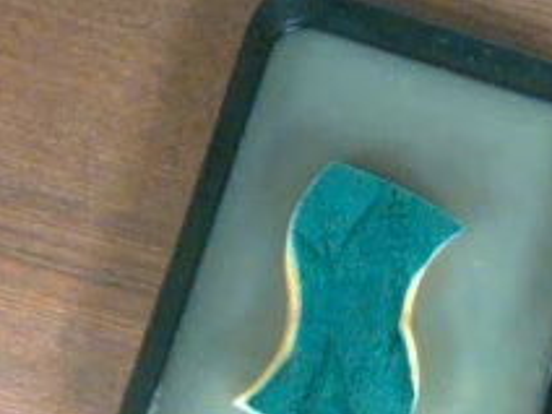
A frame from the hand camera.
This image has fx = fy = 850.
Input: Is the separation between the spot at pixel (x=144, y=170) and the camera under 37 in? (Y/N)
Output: Y
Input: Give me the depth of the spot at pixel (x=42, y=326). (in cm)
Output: It's 40.1 cm away.
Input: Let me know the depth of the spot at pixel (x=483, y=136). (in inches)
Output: About 15.8 in.
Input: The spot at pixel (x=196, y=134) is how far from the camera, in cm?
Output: The depth is 41.3 cm.
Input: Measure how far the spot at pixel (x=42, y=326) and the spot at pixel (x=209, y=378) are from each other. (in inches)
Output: The distance is about 3.1 in.
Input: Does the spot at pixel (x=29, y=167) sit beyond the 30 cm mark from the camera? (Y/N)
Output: Y
